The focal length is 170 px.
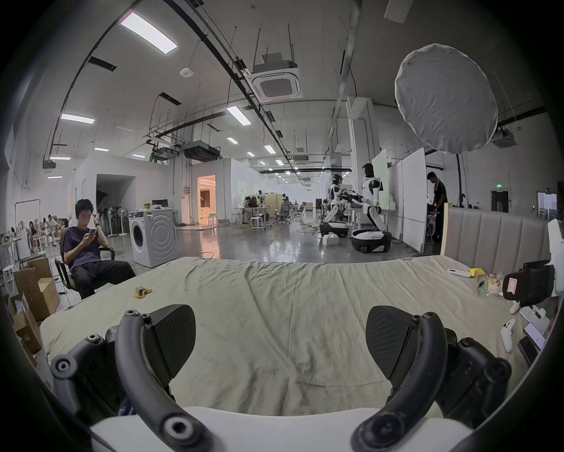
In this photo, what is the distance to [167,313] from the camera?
70 millimetres

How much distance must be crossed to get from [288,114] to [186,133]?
461.3cm

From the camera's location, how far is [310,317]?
0.483 meters

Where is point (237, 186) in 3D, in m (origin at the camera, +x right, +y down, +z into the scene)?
(-1.983, -1.816, 7.178)

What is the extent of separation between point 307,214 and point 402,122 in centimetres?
611.1

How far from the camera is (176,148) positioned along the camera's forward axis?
20.281 feet

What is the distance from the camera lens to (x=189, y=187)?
22.925 ft

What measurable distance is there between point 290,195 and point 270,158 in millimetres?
2231

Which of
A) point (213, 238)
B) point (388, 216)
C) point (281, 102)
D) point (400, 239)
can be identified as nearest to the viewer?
point (400, 239)

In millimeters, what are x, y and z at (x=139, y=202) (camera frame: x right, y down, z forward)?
(-5737, -975, 5119)

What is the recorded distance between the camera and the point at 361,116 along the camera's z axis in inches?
199.95

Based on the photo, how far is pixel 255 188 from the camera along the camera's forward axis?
7970 mm

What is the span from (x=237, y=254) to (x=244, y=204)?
460.6cm

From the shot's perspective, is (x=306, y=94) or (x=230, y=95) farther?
(x=306, y=94)

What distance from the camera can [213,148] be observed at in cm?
651.5

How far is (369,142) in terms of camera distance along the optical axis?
5.199 metres

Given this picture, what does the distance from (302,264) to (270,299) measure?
419 mm

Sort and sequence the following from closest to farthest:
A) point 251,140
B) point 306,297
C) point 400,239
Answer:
point 306,297 → point 400,239 → point 251,140

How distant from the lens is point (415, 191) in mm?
2318

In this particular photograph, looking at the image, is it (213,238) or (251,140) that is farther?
(251,140)

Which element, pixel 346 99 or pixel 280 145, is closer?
pixel 346 99

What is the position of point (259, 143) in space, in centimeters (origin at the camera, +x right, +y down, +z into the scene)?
(-105.6, -394.9, 724.9)

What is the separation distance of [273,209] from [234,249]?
12.501 feet
